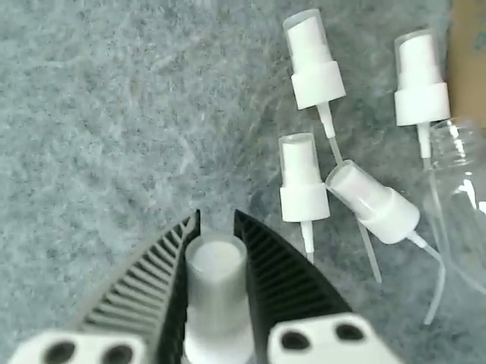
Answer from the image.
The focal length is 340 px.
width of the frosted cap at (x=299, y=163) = 1.7 centimeters
